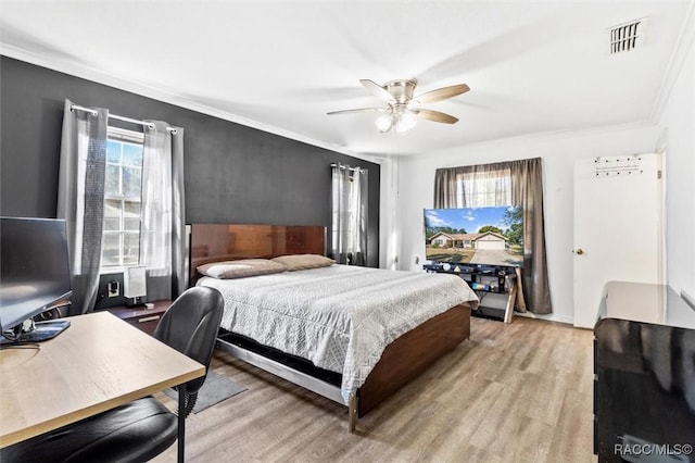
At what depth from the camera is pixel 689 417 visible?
0.95m

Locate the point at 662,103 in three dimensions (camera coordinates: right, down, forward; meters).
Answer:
(3.14, -1.27, 3.18)

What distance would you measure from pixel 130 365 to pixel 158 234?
2363 millimetres

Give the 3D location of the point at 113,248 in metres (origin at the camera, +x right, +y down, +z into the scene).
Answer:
(-2.21, 0.16, 3.02)

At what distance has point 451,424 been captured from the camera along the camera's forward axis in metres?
2.10

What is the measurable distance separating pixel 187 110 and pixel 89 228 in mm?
1572

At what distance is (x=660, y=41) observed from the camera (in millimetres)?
2240

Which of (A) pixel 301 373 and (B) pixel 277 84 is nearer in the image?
(A) pixel 301 373

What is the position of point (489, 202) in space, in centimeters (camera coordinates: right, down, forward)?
(222, -45, 502)

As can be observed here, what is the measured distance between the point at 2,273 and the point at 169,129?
2.43m

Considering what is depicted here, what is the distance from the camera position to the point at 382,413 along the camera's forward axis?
221cm

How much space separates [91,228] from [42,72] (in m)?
1.30

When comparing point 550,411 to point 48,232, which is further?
point 550,411

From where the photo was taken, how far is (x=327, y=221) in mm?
5191

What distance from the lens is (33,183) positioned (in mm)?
2533

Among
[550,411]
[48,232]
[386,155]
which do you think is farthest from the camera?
[386,155]

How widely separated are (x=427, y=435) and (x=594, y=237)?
11.6ft

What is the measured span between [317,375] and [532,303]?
3712 millimetres

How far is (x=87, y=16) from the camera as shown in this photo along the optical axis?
2070 mm

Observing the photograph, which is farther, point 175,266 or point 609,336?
point 175,266

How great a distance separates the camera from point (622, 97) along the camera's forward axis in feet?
10.5

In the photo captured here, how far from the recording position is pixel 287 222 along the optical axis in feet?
15.0

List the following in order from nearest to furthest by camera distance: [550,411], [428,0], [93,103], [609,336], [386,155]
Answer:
[609,336] < [428,0] < [550,411] < [93,103] < [386,155]
